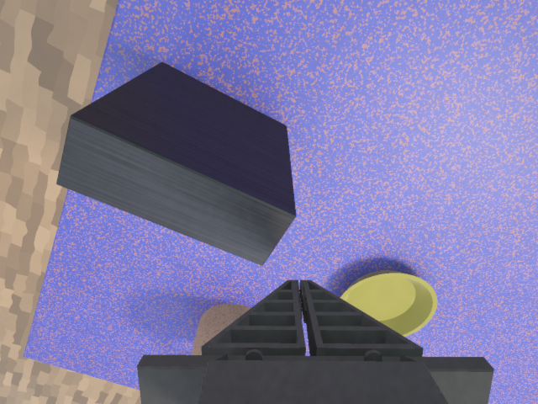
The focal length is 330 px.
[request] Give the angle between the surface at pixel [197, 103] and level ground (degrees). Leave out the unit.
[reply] 90
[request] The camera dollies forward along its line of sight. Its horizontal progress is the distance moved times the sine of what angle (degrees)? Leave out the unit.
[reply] 32
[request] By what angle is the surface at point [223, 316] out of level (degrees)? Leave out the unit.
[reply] 89
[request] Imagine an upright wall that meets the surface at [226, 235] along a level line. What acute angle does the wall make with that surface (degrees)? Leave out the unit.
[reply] 90
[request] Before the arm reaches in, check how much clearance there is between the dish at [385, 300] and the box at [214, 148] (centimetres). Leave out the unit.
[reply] 15.8
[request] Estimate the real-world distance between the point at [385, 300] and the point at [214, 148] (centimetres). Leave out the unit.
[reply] 29.4
